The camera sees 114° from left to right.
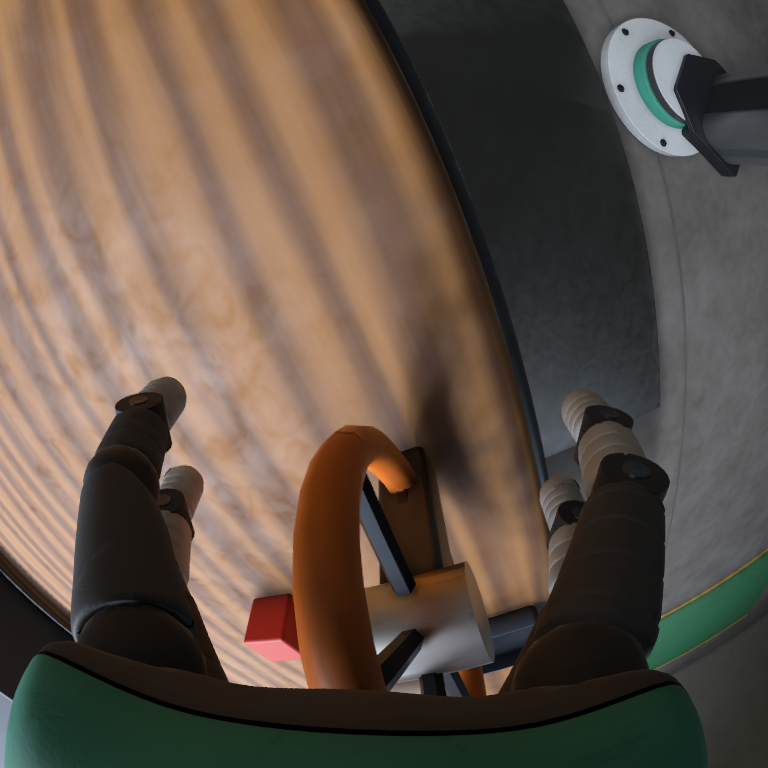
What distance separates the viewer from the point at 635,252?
3.292 feet

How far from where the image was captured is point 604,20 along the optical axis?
662mm

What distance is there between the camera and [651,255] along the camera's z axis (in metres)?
1.011

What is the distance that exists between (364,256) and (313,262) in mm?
30

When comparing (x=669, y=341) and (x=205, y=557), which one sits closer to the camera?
(x=205, y=557)

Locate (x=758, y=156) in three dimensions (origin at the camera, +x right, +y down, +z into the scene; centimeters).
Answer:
(101.5, -61.6, 55.9)

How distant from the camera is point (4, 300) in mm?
211

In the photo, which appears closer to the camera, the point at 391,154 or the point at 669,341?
the point at 391,154

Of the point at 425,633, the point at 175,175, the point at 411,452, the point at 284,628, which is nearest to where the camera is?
the point at 425,633

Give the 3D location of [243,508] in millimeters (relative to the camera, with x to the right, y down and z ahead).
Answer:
(-120, 106, 304)

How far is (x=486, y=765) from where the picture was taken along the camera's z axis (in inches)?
0.76

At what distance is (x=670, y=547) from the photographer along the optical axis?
1.737 meters

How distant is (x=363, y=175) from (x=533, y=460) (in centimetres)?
24.6

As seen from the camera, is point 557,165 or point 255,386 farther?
point 557,165

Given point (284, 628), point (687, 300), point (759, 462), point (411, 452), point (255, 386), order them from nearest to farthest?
point (255, 386) → point (411, 452) → point (284, 628) → point (687, 300) → point (759, 462)

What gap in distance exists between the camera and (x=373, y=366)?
24.7 cm

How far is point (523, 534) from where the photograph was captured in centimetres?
32.6

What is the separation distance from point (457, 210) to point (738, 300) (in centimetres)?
163.7

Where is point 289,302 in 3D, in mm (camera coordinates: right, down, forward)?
(-57, -49, 227)

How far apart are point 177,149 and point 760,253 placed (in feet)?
6.123

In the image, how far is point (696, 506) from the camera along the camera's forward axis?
1585 millimetres

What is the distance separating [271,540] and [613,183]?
1.231 meters

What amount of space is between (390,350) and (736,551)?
347.5 cm
